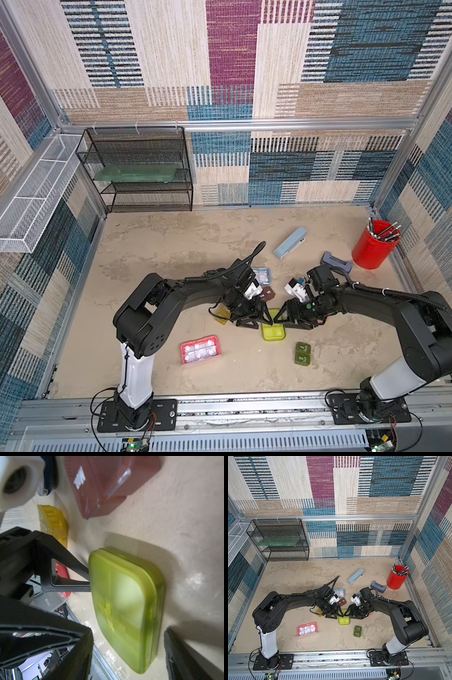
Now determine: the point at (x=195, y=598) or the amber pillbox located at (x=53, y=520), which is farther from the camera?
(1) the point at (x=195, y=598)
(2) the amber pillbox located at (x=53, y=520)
2

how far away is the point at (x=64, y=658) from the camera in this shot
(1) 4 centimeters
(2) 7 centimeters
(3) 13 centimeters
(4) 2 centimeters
2

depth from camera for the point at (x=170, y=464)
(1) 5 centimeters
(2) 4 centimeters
1

